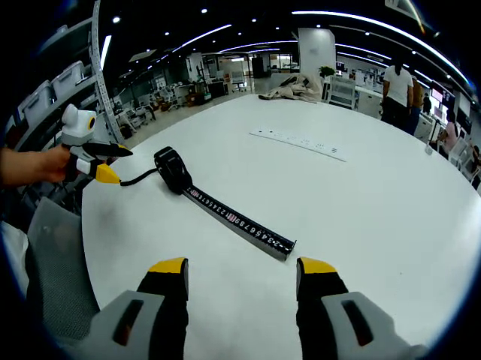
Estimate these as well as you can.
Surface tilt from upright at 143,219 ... 90°
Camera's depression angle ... 40°
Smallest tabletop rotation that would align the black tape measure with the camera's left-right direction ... 37°
